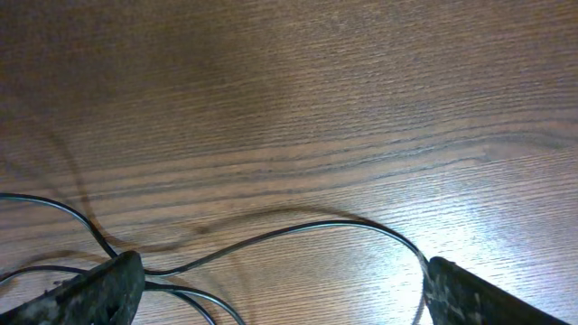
<question>What's the depth of point column 445, row 182 in this frame (cm)? Roughly is fine.</question>
<answer>About 18 centimetres</answer>
<question>What's the depth of point column 547, row 46 in this frame (cm)? Roughly is fine.</question>
<answer>About 16 centimetres</answer>
<question>What's the depth of point column 492, row 249 in this frame (cm)? Roughly is fine.</question>
<answer>About 18 centimetres</answer>
<question>What's the depth of point column 128, row 103 in this frame (cm)? Roughly is fine.</question>
<answer>About 17 centimetres</answer>
